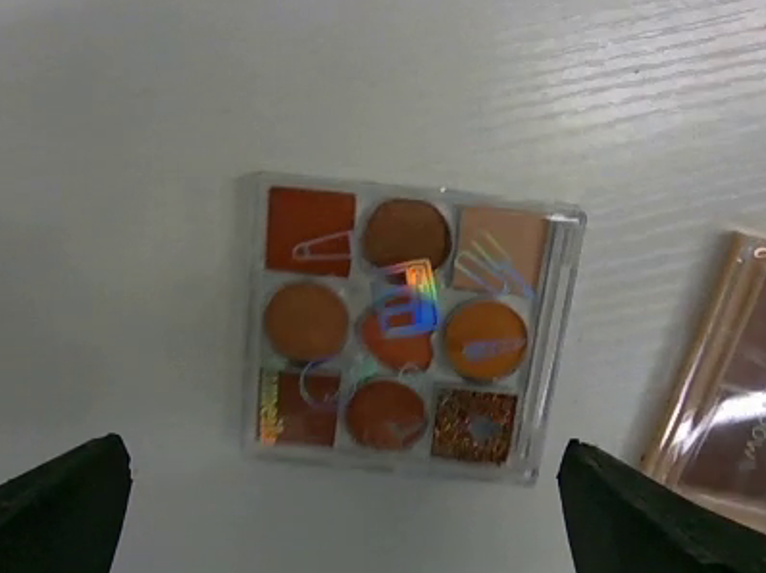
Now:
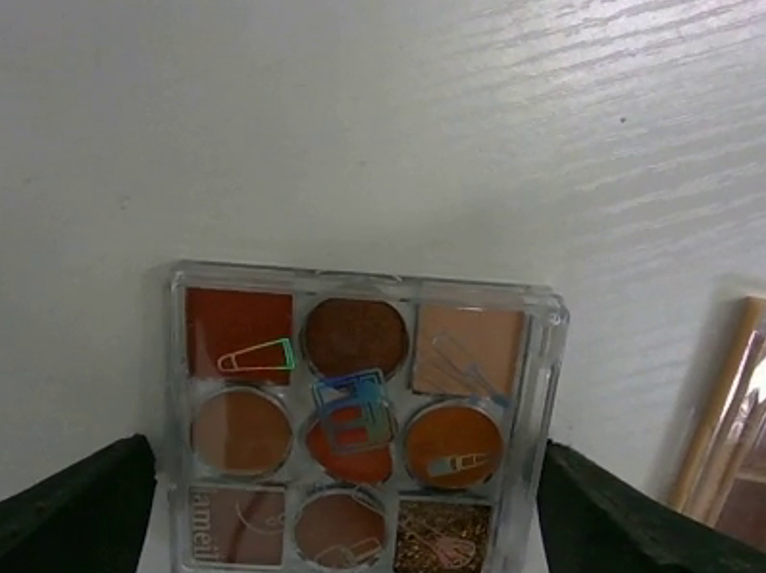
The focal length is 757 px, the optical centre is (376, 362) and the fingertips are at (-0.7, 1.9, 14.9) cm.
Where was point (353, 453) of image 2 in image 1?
[400, 342]
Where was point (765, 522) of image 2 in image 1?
[743, 427]
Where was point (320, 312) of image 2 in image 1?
[378, 212]
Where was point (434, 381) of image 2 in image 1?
[472, 278]
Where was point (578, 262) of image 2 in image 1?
[595, 183]
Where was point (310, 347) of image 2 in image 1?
[369, 244]
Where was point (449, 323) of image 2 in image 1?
[486, 226]
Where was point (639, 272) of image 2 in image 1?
[645, 201]
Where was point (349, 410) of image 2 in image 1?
[399, 303]
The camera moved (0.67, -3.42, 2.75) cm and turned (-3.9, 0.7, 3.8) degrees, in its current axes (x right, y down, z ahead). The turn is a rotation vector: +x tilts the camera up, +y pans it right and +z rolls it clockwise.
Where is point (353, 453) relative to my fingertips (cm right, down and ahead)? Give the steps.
Match in image 1: (400, 342)
Lens distortion: small
With the camera's turn undone = (400, 342) rotated by (3.9, -0.7, -3.8) degrees = (388, 289)
Disparity in y = 289 - 453 = -164 px
Pixels from centre = 289 - 362 = -73 px
Depth = (focal length * move down - pixels from centre * move ahead) / disparity = (757 * (-3.42) - (-73) * 2.75) / (-164) = (-2588.94 - (-200.75)) / (-164) = -2388.19 / (-164) = 14.6 cm
Right of the camera = (x - centre x) * depth / focal length = (353 - 376) * 14.6 / 757 = -0.4 cm
Down from the camera = (y - centre y) * depth / focal length = (453 - 362) * 14.6 / 757 = 1.8 cm
Offset = (right, down, depth) - fingertips = (-0.4, 1.8, 14.6) - (-0.7, 1.9, 14.9) = (0.3, -0.1, -0.3) cm
Between the fingers? yes
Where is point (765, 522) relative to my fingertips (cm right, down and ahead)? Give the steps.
Match in image 1: (743, 427)
Lens distortion: small
With the camera's turn undone = (743, 427) rotated by (3.9, -0.7, -3.8) degrees = (733, 351)
Disparity in y = 351 - 522 = -171 px
Pixels from centre = 351 - 362 = -11 px
Depth = (focal length * move down - pixels from centre * move ahead) / disparity = (757 * (-3.42) - (-11) * 2.75) / (-171) = (-2588.94 - (-30.25)) / (-171) = -2558.69 / (-171) = 15.0 cm
Right of the camera = (x - centre x) * depth / focal length = (765 - 376) * 15.0 / 757 = 7.7 cm
Down from the camera = (y - centre y) * depth / focal length = (522 - 362) * 15.0 / 757 = 3.2 cm
Offset = (right, down, depth) - fingertips = (7.7, 3.2, 15.0) - (-0.7, 1.9, 14.9) = (8.4, 1.3, 0.1) cm
Between the fingers? no
